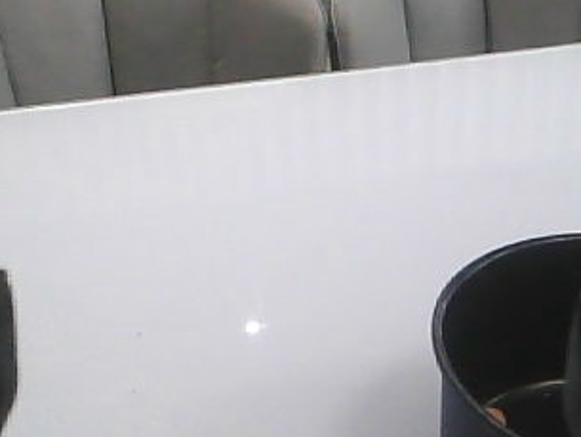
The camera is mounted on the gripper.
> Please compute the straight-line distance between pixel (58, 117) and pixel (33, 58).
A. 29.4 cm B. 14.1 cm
A.
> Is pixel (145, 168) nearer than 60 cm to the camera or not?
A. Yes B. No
B.
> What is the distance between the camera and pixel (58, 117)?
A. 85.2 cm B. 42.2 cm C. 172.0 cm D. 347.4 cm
A.
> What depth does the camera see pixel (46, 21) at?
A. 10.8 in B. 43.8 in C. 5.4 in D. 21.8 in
B.
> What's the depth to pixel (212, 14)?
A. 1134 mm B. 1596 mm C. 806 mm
A.
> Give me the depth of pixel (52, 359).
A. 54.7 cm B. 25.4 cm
A.
